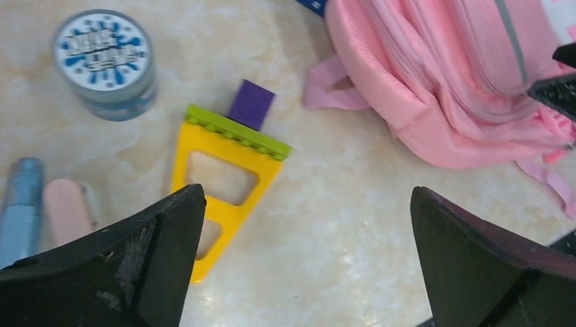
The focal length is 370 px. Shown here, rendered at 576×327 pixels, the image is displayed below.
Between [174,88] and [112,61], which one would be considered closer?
[112,61]

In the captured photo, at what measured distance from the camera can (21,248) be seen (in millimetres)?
276

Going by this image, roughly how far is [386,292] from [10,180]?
0.334m

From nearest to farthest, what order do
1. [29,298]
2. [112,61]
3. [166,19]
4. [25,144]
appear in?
[29,298] < [112,61] < [25,144] < [166,19]

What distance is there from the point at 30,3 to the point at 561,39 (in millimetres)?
535

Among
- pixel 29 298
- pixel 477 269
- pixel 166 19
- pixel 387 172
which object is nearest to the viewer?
pixel 29 298

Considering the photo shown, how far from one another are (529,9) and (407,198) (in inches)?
9.26

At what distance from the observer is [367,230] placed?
370 millimetres

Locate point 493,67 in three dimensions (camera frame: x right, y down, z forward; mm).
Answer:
(192, -89, 332)

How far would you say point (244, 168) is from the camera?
0.333 m

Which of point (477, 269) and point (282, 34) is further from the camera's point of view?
point (282, 34)

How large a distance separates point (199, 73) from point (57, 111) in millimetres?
121

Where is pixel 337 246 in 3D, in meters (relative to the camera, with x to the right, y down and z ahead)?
(0.048, 0.079, 0.359)

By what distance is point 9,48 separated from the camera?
0.309m

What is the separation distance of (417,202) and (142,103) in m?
0.246

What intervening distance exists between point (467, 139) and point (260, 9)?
246 mm

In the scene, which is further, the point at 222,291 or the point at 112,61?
the point at 222,291

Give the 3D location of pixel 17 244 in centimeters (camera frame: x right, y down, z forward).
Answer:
(-19.4, 5.8, 27.6)

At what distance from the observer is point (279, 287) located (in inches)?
13.30

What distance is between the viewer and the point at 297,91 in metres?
0.374

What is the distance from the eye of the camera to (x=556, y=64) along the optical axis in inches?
14.87

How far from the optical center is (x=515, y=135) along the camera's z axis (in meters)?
0.375

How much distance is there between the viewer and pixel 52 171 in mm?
303
